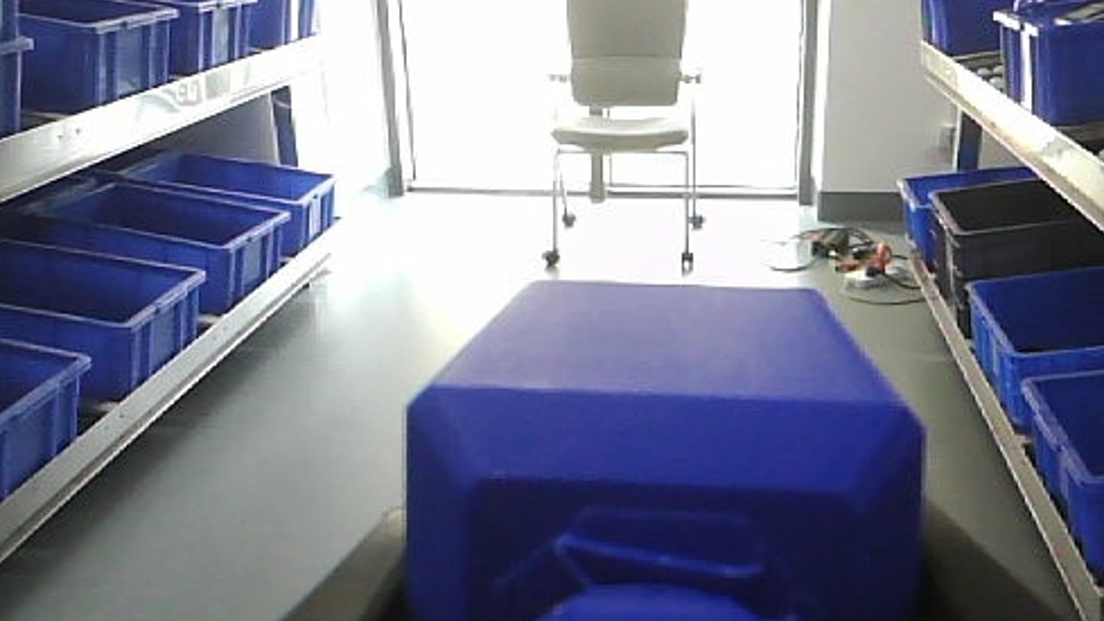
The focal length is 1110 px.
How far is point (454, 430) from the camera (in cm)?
9.3
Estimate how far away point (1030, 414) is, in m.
1.888
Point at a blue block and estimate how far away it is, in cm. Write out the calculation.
Pixel: (701, 450)
Edges: (407, 578), (915, 585)
Apparent size = sqrt((915 - 407)^2 + (585 - 578)^2) = 508 px
True size: about 4.4 cm
Depth = focal length * true size / apparent size = 1110 * 4.4 / 508 = 9.6 cm
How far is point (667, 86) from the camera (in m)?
3.905
